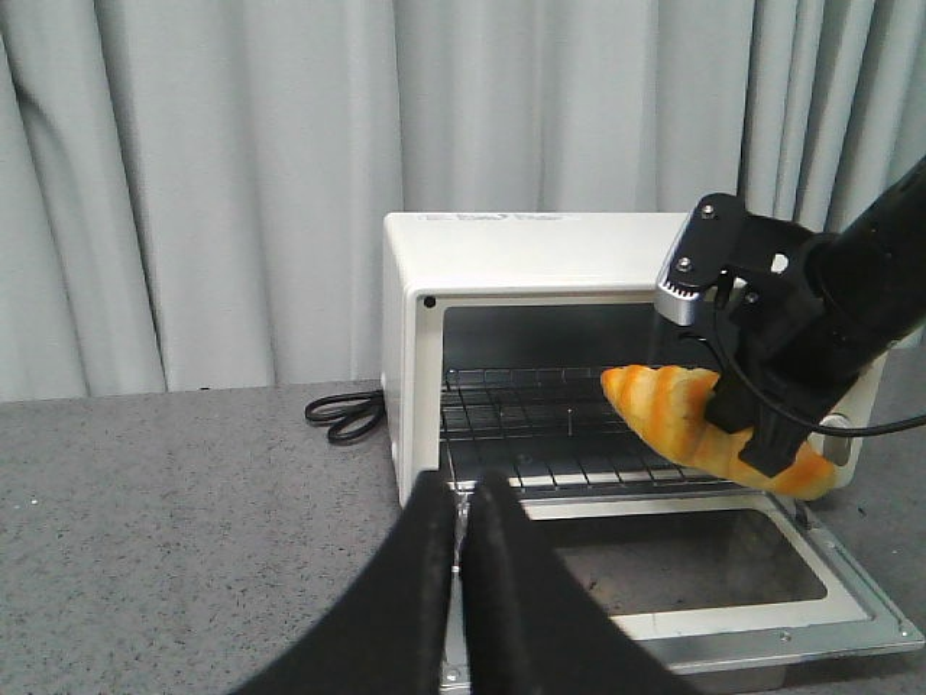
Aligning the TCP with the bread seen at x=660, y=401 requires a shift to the right.
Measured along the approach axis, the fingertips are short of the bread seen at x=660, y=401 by 31.5 cm.
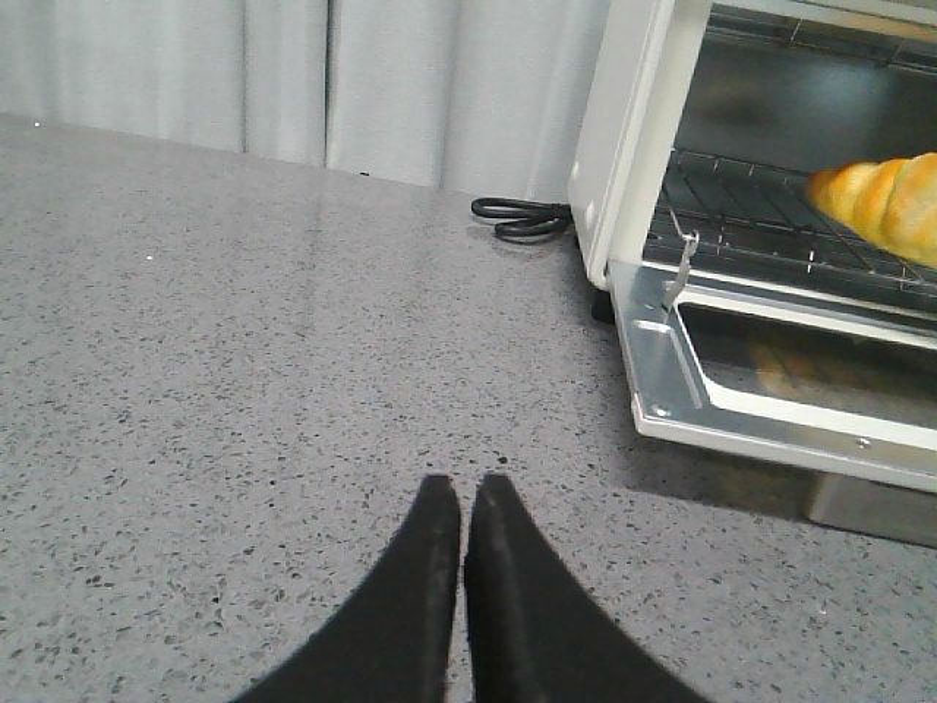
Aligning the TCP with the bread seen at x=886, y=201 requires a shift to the right.
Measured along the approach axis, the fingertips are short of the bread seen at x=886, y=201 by 26.6 cm.
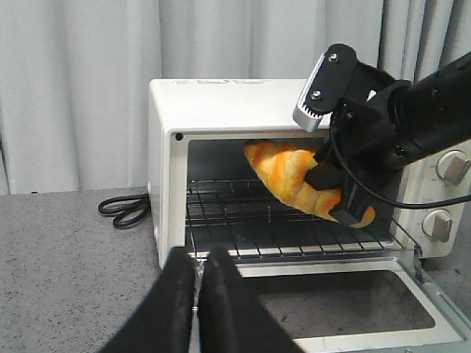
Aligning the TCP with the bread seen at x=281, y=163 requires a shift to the right.
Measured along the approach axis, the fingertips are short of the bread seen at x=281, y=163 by 33.0 cm.
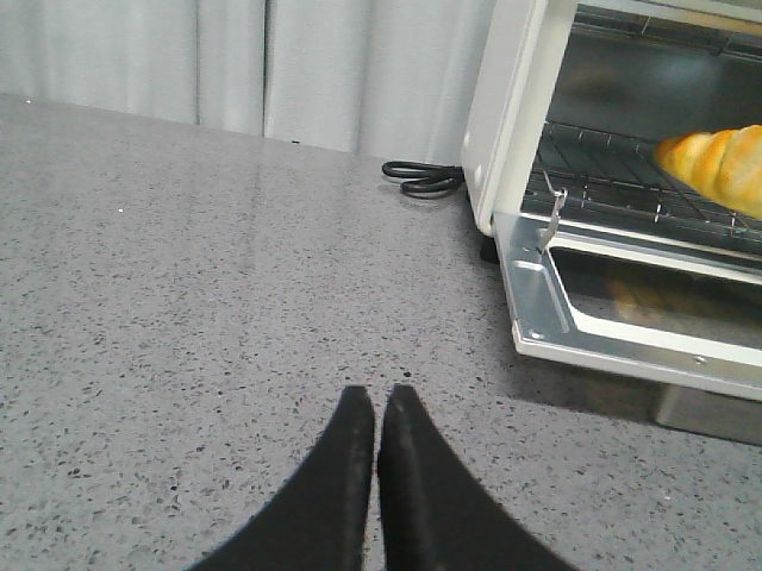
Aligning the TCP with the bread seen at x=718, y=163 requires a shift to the right.
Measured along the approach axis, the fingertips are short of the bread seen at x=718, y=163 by 26.6 cm.
